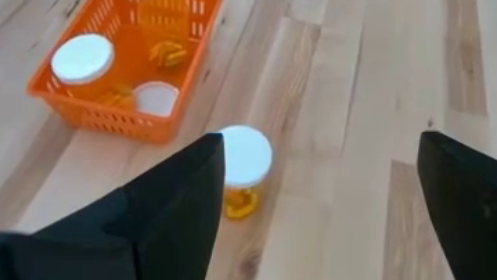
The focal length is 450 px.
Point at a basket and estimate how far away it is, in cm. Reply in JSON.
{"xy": [111, 13], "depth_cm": 42.6}
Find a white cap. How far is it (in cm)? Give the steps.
Position in the image: (83, 56)
Edge pixels: (53, 69), (112, 49)
Apparent size = √((112 − 53)² + (69 − 49)²) = 62 px
Actual size ≈ 4.3 cm
Distance from the camera = focal length × actual size ÷ apparent size = 450 × 4.3 ÷ 62 = 31.2 cm
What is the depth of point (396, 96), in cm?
43.6
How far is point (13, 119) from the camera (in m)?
0.370
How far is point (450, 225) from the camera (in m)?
0.089
